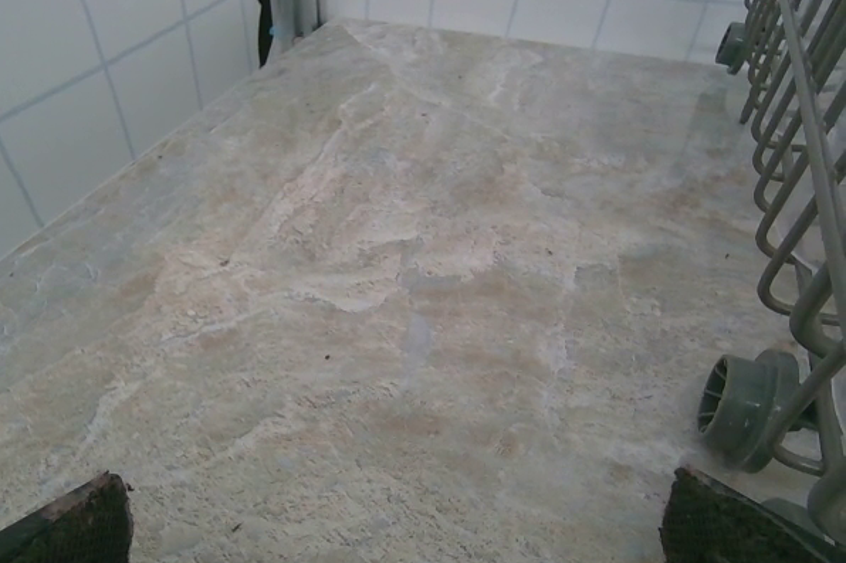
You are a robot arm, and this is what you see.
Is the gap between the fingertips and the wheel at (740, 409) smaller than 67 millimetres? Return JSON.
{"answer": false}
